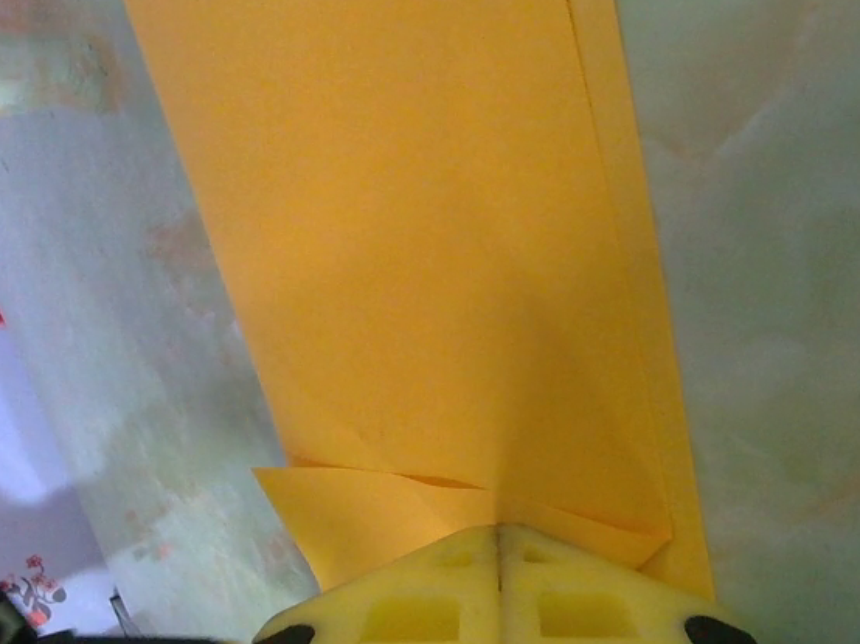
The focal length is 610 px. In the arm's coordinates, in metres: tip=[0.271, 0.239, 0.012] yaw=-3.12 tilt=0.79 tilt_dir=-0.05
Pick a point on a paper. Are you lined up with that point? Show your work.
Paper: at (419, 200)
Spot straight below the gripper: (512, 546)
Offset right in the image ≈ -0.015 m
Offset up in the image ≈ 0.053 m
Image right, in the arm's axes = (cos(yaw), sin(yaw)) = (cos(-3.12), sin(-3.12)) = (-1.000, -0.022)
Image up, in the arm's axes = (-sin(yaw), cos(yaw)) = (0.022, -1.000)
Move = offset right * image right + offset up * image up = -0.015 * (-1.000, -0.022) + 0.053 * (0.022, -1.000) = (0.016, -0.053) m
Target = tip + move = (0.271, 0.239) + (0.016, -0.053) = (0.287, 0.186) m
Distance to move = sqrt(0.016^2 + (-0.053)^2) = 0.055 m
Lined up (within 0.02 m)? 0.055 >= 0.02, so no
